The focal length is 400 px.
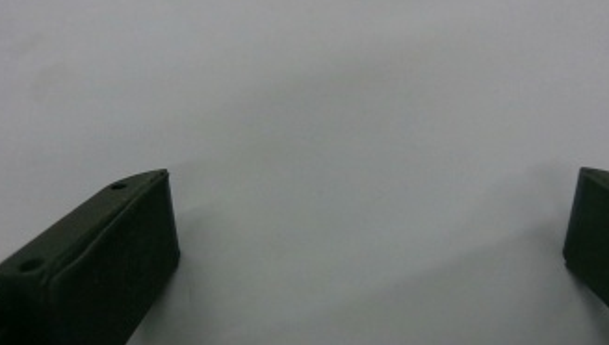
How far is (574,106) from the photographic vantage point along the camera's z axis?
4.23 inches

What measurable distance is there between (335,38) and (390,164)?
4.6 centimetres

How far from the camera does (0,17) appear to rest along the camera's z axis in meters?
0.136

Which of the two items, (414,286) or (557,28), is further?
(557,28)

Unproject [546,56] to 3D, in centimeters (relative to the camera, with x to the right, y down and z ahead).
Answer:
(7.4, -3.5, 11.5)

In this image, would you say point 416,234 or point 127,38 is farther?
point 127,38

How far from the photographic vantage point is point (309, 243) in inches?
3.90

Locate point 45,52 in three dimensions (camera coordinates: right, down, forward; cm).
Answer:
(-8.0, -3.7, 12.8)

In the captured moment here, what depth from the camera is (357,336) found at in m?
0.090

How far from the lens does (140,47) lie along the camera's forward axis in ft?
0.416

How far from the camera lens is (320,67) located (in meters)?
0.120

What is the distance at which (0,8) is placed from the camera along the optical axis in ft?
0.451

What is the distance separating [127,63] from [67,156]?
33 millimetres

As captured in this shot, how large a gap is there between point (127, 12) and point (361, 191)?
98 millimetres

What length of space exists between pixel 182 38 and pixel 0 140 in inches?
2.25

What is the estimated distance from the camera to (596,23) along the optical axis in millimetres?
120

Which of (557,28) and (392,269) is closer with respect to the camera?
(392,269)

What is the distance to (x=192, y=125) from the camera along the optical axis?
11.4 centimetres

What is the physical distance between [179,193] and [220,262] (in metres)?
0.021

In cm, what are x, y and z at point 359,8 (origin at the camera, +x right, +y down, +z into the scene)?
(1.8, -5.4, 12.9)

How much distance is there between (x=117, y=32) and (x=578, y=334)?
15.2 centimetres
